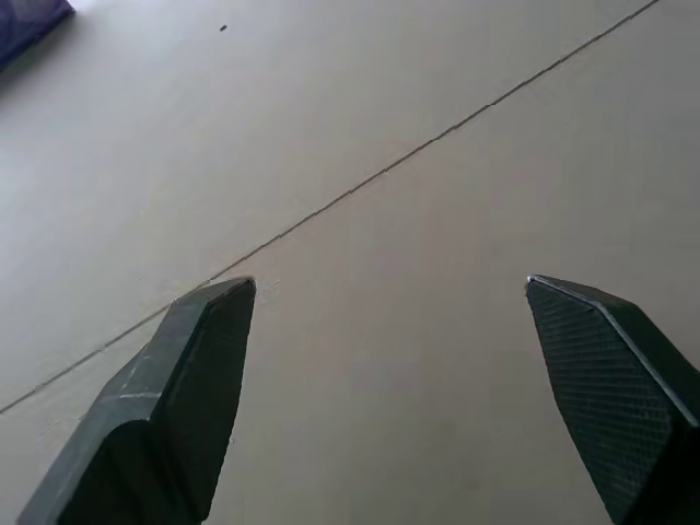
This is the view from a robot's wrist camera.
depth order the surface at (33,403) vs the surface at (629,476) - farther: the surface at (33,403)
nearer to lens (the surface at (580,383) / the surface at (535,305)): the surface at (580,383)
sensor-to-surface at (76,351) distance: 170 mm
